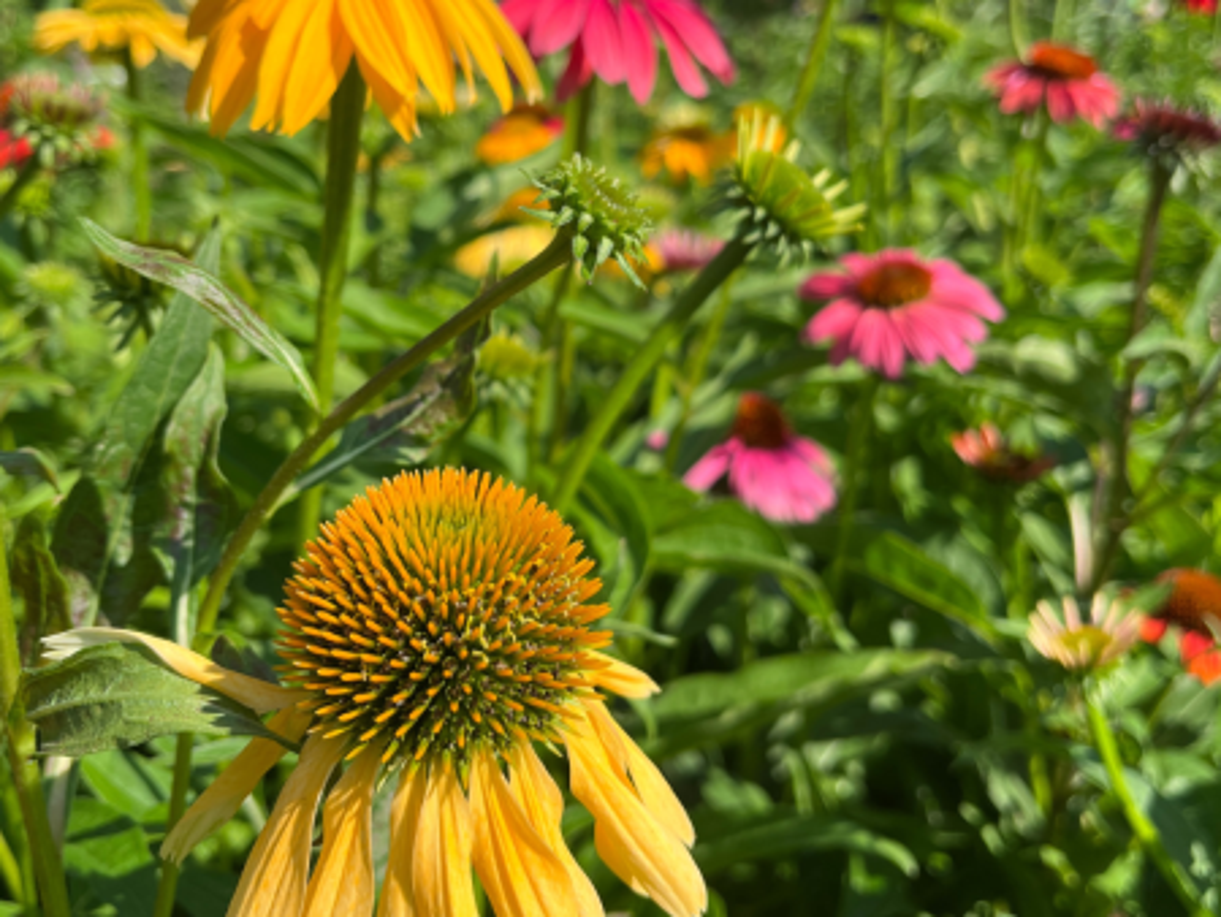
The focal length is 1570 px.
Input: Report the depth value at the spot at (628, 766). [cm]
Output: 20.8 centimetres
Input: What's the camera depth reading for the orange spiky flower center near (440, 619)? [cm]
Output: 20.3 centimetres
Input: Relative to the yellow coneflower petal near (183, 666), how far back does the green flower stem near (332, 253) sit? [cm]
Output: 4.3 centimetres
Input: how far behind the small green leaflet near (126, 704), depth-wise, is the green leaf near (123, 465)? [cm]
Output: 3.9 centimetres
